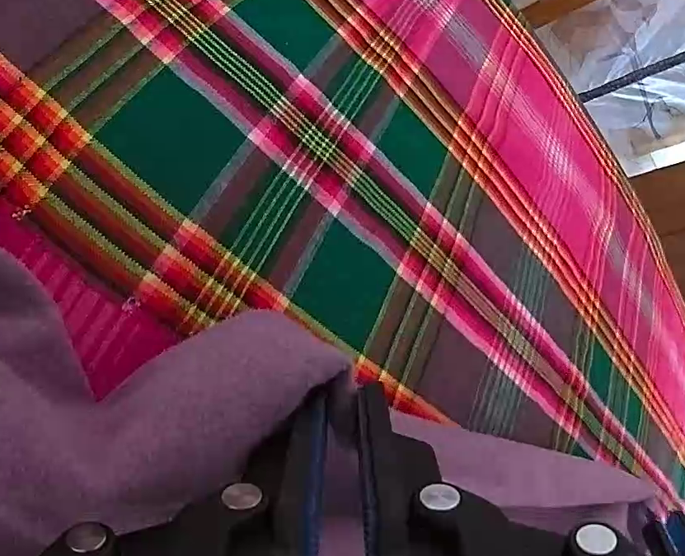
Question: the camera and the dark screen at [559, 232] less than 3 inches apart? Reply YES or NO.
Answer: I can't answer that: there isn't a dark screen in the photo.

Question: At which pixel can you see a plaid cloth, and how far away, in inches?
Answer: [267, 57], 6.9 inches

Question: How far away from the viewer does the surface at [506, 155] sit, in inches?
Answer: 10.5 inches.

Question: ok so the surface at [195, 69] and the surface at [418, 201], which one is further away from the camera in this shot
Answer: The surface at [418, 201].

